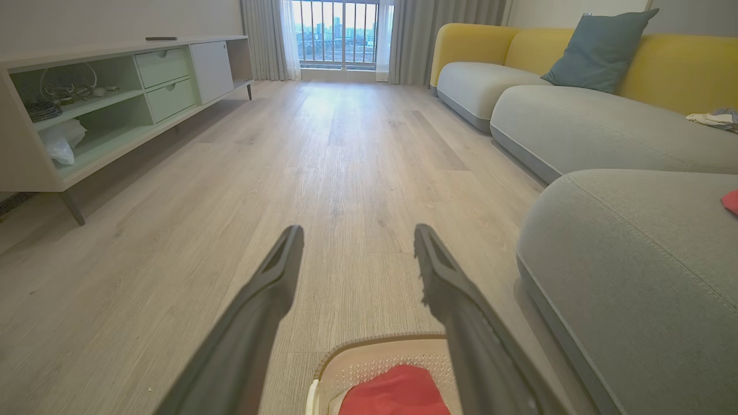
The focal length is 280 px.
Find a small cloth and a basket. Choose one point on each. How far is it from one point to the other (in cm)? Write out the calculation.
Small cloth: pixel (400, 392), depth ≈ 46.0 cm
Basket: pixel (362, 358), depth ≈ 46.0 cm
Gap in the image plane ≈ 8.7 cm
Depth gap = 46.0 − 46.0 = 0.0 cm
Distance = √(gap in the image plane² + depth gap²) = √(8.7² + 0.0²) = 8.7 cm
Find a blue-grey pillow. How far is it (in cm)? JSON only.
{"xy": [592, 65], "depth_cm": 153.9}
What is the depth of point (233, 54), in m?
2.148
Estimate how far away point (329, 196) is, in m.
1.132
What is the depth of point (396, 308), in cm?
69.0
